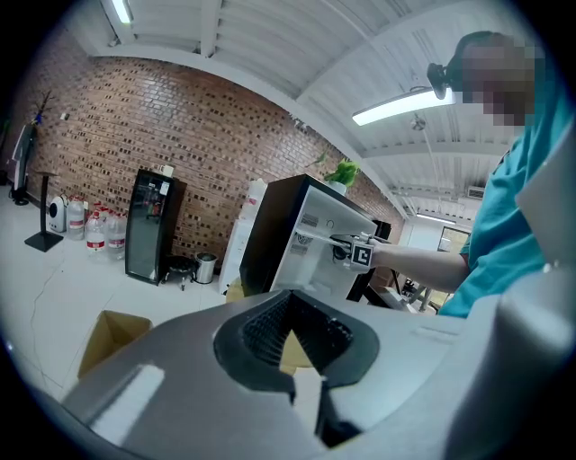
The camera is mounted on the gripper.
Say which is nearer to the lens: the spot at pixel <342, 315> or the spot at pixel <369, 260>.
The spot at pixel <342, 315>.
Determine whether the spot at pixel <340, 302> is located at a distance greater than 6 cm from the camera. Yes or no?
Yes.
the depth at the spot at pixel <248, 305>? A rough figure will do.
~8 cm.
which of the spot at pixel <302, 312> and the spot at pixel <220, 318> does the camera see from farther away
The spot at pixel <302, 312>.
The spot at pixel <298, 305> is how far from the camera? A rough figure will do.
~9 cm.
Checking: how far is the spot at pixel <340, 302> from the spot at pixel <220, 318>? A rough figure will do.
~8 cm.
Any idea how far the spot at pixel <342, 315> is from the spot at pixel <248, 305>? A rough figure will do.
~6 cm.
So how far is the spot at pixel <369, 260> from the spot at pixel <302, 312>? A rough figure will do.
~36 cm.
